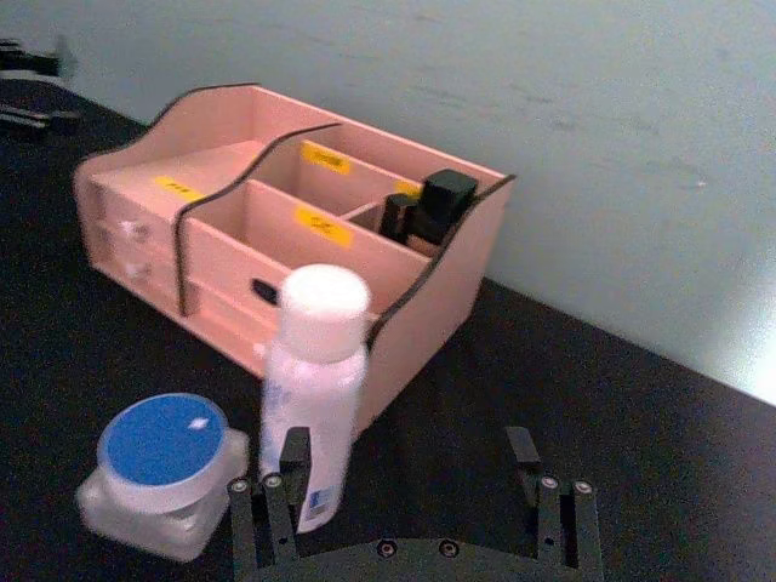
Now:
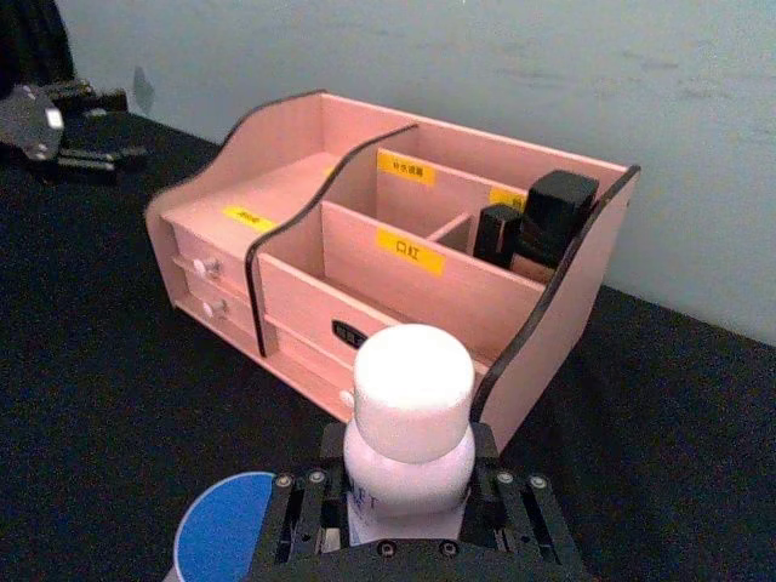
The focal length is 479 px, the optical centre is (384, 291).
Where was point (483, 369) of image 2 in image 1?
[374, 316]
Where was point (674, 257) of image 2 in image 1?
[546, 258]
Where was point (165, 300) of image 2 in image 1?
[85, 262]
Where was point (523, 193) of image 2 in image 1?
[420, 185]
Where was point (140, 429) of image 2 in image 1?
[57, 373]
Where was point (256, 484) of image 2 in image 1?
[182, 403]
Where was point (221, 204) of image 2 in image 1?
[151, 174]
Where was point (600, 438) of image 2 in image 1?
[472, 394]
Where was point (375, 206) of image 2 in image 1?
[296, 189]
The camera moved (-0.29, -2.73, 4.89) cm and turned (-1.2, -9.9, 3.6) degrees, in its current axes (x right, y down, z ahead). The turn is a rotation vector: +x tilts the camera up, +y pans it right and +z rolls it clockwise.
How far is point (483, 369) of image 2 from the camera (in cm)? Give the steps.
Same point in image 1: (374, 316)
Lens distortion: small
Corrected for the turn = (374, 316) rotated by (1.2, 9.9, -3.6) degrees = (459, 304)
Disparity in y = 304 − 369 = -65 px
Pixels from centre = 304 − 291 = 13 px
Depth = (focal length × move down − pixels from centre × move ahead) / disparity = (479 × (-2.73) − 13 × 4.89) / (-65) = (-1307.67 − 63.57) / (-65) = -1371.24 / (-65) = 21.1 cm
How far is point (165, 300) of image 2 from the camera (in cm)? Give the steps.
Same point in image 1: (85, 262)
Lens distortion: small
Corrected for the turn = (85, 262) rotated by (1.2, 9.9, -3.6) degrees = (188, 270)
Disparity in y = 270 − 300 = -30 px
Pixels from centre = 270 − 291 = -21 px
Depth = (focal length × move down − pixels from centre × move ahead) / disparity = (479 × (-2.73) − (-21) × 4.89) / (-30) = (-1307.67 − (-102.69)) / (-30) = -1204.98 / (-30) = 40.2 cm
